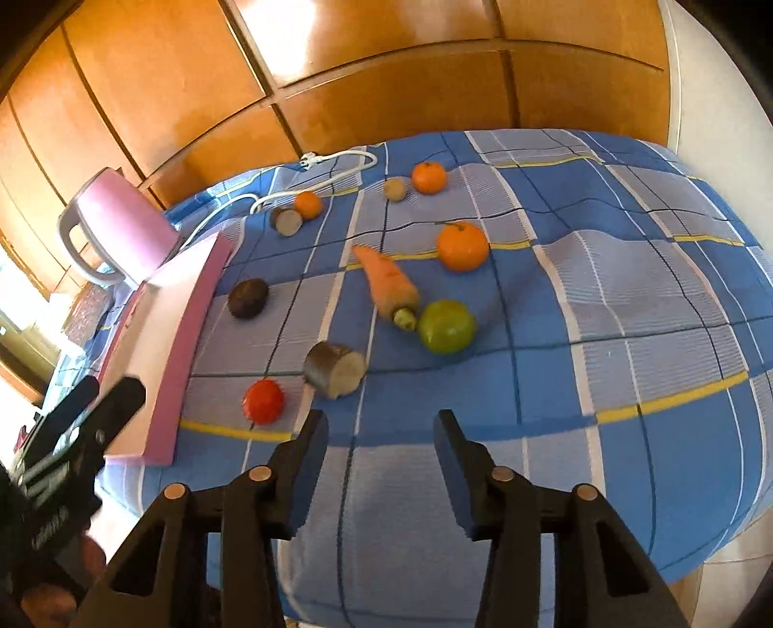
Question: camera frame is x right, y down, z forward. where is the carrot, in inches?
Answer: [0.2, -1.5, 7.9]

